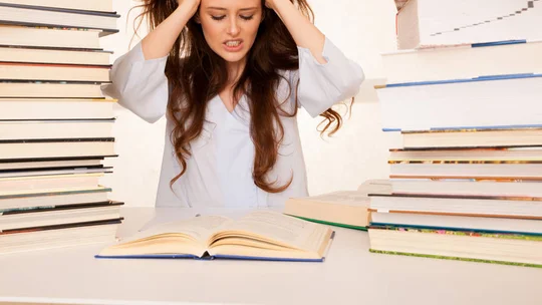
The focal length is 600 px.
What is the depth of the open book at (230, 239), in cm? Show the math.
Edges: (115, 242), (330, 246)
Real size ≈ 30.4 cm
Apparent size = sqrt((330 - 115)^2 + (246 - 242)^2) = 215 px
Depth = focal length * real size / apparent size = 600 * 30.4 / 215 = 84.8 cm
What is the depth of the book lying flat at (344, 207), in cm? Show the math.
Edges: (284, 212), (391, 186)
Real size ≈ 21.0 cm
Apparent size = sqrt((391 - 284)^2 + (212 - 186)^2) = 110 px
Depth = focal length * real size / apparent size = 600 * 21.0 / 110 = 114.5 cm
